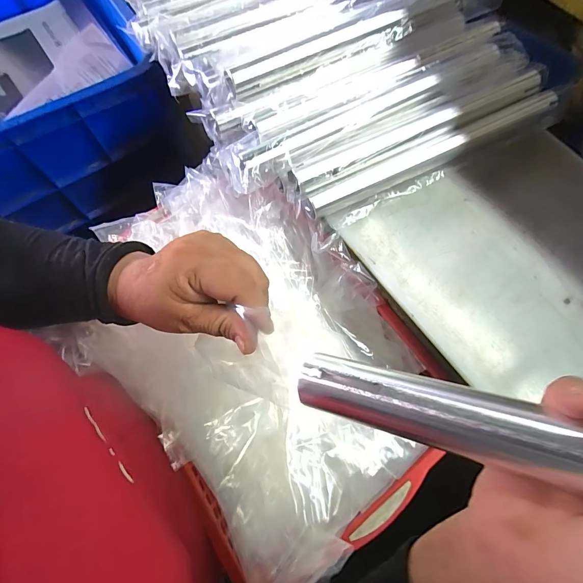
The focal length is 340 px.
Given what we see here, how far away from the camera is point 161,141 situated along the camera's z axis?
21.53 inches

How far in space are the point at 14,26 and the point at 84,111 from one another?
1.140 feet

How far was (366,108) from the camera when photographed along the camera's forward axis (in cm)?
36.3

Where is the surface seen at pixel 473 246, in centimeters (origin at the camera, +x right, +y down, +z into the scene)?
(19.3, -4.7, 36.5)

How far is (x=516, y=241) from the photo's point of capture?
0.37 meters

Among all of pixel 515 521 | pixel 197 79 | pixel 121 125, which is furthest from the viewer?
pixel 121 125

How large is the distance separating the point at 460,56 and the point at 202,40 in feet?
0.97

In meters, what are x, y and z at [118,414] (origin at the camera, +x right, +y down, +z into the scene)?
(-0.140, 0.099, 0.279)

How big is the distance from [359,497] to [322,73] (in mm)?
431

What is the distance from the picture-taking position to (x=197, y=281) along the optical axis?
0.21m

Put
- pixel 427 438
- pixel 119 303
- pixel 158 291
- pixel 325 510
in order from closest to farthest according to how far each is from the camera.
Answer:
pixel 427 438, pixel 158 291, pixel 119 303, pixel 325 510

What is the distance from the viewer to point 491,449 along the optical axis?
0.14m

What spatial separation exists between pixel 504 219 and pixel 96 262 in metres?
0.40

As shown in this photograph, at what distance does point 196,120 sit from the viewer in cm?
37.5

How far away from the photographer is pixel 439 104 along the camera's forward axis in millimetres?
376

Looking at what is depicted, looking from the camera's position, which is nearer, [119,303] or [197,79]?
[119,303]

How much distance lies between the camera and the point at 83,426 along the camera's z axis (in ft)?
0.73

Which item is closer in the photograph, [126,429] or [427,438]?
[427,438]

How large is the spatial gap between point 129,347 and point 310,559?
0.759 ft

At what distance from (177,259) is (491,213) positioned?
34.2 cm

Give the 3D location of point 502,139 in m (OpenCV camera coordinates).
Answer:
(0.243, -0.175, 0.397)

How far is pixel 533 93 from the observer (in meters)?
0.41

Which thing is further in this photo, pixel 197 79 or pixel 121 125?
pixel 121 125
